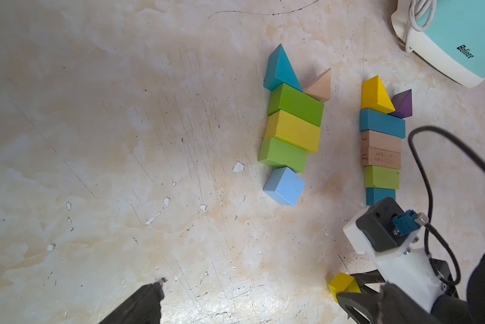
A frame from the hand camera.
> the move, not forward, that aims the claw at the green block at (289, 100)? [mm] Number only. Count right and down as positive.
[28, -31]
> How much more forward travel do the fingers need to be level with the green brick at (382, 177)? [mm] Number only.
240
> Tell me the sideways offset of the small yellow cube at (343, 283) relative to the end effector. [mm] Number only. Use signs: + is right.
99
> If the end effector should aim straight at the yellow rectangular wooden brick at (287, 127), what in-plane move is needed? [mm] Number only. Positive means right and down.
[25, -7]
> how far do I still have to push forward to be even with the yellow rectangular wooden brick at (287, 127)
[mm] Number only.
188
> To get my fingers lined up with the light blue cube at (285, 186), which way and how far do I move sideways? [mm] Number only. Use signs: + is right.
22
> Forward distance along the gripper's axis, fingertips to the light blue cube at (285, 186)? [mm] Number only.
154
